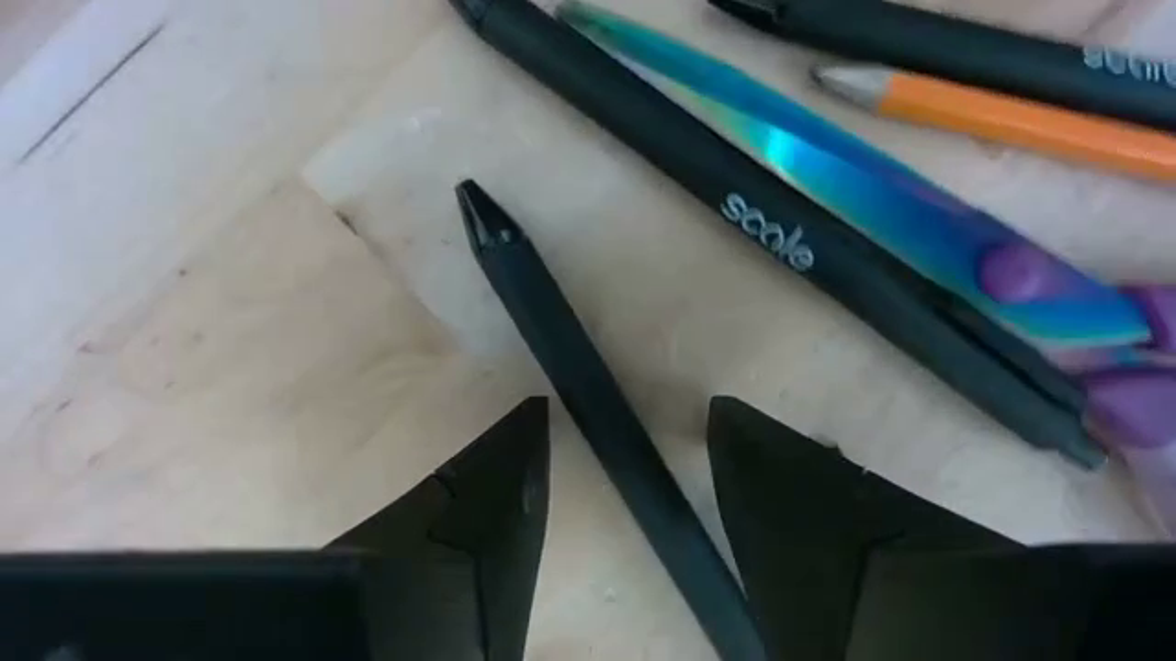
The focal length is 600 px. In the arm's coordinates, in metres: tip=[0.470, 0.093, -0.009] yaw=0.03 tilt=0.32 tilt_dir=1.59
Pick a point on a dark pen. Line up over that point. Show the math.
Dark pen: at (550, 340)
Spot straight below the gripper: (643, 432)
Gap right in the image: about -0.016 m
Gap up in the image: about 0.018 m
Image right, in the arm's axes = (cos(yaw), sin(yaw)) = (cos(0.03), sin(0.03)) = (1.000, 0.030)
Image up, in the arm's axes = (-sin(yaw), cos(yaw)) = (-0.030, 1.000)
Move = gap right * image right + gap up * image up = -0.016 * (1.000, 0.030) + 0.018 * (-0.030, 1.000) = (-0.017, 0.018) m
Goal = tip + move = (0.470, 0.093) + (-0.017, 0.018) = (0.453, 0.111) m
Distance to move = sqrt((-0.017)^2 + 0.018^2) = 0.025 m
Lined up before moving (within 0.02 m)? 0.025 >= 0.02, so no
